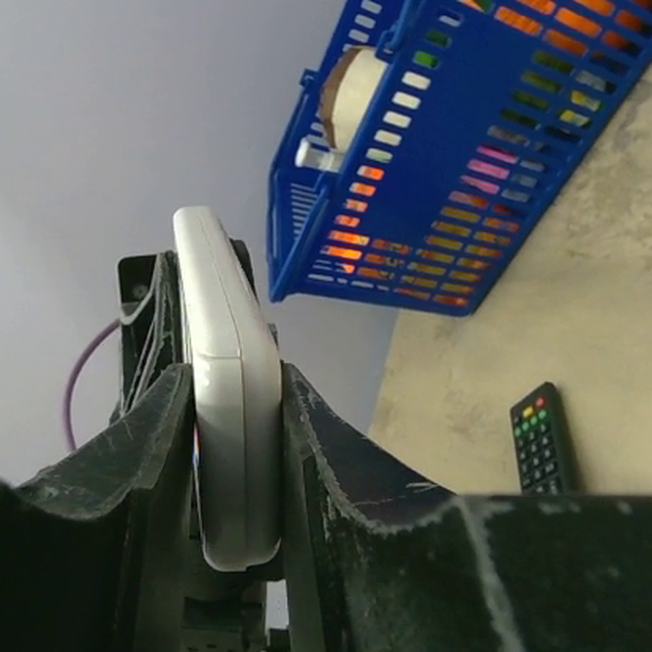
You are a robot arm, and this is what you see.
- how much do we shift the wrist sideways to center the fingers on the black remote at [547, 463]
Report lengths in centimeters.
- The lateral offset of the black remote at [547, 463] from the gripper fingertips is 22 cm to the right.
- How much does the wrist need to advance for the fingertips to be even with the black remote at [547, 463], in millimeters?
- In the gripper's forward direction, the gap from the tips to the black remote at [547, 463] measures 113 mm.
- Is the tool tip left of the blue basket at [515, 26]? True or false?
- true
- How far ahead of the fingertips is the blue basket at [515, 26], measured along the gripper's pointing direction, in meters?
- Moving straight along its axis, the tool tip reaches the level of the blue basket at [515, 26] after 0.36 m.
